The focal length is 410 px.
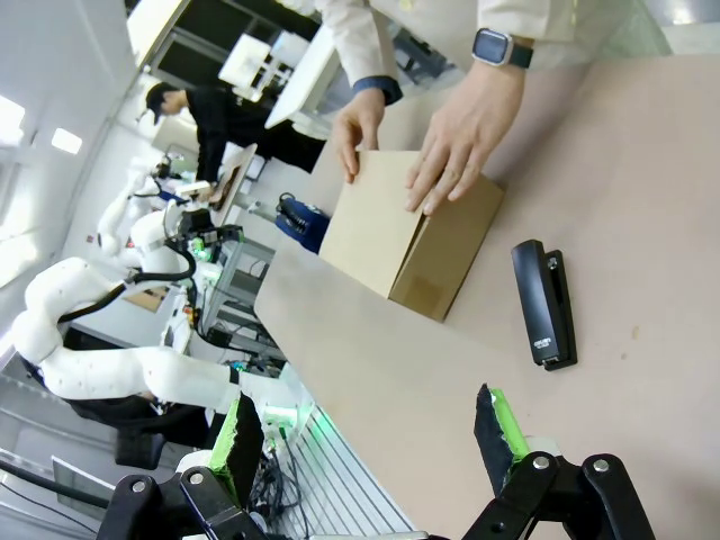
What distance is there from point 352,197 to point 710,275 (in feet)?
1.573

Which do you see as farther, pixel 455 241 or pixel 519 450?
pixel 455 241

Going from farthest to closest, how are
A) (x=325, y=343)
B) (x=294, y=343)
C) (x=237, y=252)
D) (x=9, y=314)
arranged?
(x=9, y=314), (x=237, y=252), (x=294, y=343), (x=325, y=343)

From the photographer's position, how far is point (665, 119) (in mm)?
305

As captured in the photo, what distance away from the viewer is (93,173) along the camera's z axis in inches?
192.13

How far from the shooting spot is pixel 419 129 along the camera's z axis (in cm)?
70.9

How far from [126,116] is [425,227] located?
20.429 ft

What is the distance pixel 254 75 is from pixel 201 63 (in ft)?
4.749

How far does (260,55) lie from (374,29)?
15.555 feet

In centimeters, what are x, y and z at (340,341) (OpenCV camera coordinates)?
(-3.4, 10.1, 67.8)

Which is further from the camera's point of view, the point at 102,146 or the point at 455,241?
the point at 102,146

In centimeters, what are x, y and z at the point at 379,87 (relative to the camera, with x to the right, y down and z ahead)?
(3.1, -30.9, 60.2)

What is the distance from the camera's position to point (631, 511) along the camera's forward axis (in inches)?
3.06

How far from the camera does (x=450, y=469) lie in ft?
1.312

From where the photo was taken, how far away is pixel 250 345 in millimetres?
2493

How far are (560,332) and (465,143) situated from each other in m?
0.206

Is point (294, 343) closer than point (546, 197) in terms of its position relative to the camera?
No

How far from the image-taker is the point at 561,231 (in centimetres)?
38.9

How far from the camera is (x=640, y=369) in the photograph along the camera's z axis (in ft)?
0.896

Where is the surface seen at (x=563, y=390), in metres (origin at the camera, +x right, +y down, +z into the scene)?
(0.183, 0.099, 0.330)

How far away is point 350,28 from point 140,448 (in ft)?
10.035

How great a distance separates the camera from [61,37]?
81.11 inches

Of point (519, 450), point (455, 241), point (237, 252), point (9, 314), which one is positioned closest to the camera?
point (519, 450)
